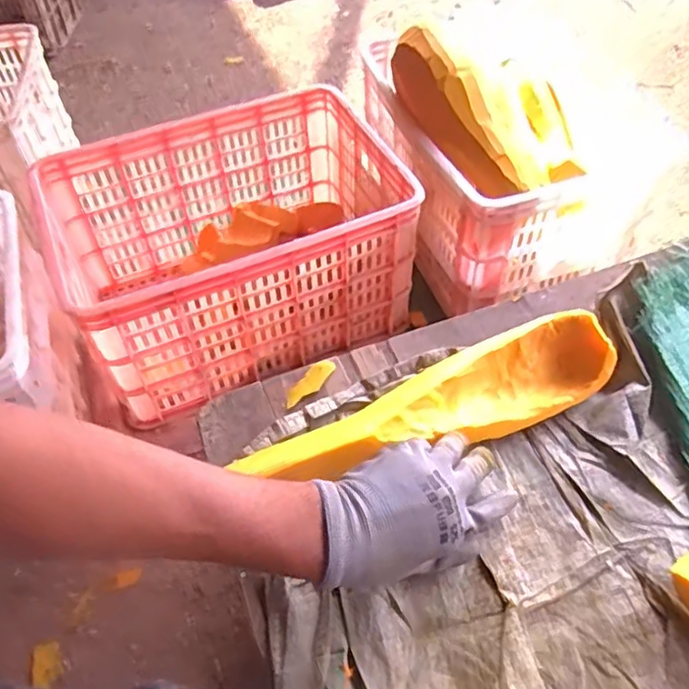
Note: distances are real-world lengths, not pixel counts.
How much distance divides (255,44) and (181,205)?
79.1 centimetres

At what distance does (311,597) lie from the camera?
46.2cm

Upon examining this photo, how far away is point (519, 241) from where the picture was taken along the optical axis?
933 millimetres

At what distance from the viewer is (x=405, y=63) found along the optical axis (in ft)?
3.286

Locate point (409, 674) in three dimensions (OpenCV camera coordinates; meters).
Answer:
(0.045, 0.229, 0.437)

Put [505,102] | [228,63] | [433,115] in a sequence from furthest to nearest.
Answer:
[228,63] > [505,102] > [433,115]

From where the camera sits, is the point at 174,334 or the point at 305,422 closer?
the point at 305,422

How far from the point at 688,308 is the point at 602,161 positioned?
21.59 inches

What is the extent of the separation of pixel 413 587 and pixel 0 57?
1.240 metres

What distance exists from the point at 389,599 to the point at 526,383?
0.227 m

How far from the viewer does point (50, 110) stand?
3.905 feet

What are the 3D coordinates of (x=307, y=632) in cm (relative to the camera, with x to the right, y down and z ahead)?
(-2.6, 20.4, 44.7)

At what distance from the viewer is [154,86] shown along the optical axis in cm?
159.7

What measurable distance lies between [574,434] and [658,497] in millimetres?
79

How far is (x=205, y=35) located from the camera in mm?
1676

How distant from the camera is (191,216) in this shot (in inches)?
43.63

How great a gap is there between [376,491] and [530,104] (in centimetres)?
93.4

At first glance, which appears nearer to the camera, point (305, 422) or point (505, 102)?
point (305, 422)

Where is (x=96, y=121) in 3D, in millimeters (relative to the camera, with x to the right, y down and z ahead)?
(-610, -549, 1552)

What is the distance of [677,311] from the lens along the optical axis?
0.602 metres

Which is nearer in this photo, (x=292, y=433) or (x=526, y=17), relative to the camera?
(x=292, y=433)

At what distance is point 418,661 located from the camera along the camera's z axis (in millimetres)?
443

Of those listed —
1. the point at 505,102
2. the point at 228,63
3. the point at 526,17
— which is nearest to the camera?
the point at 505,102
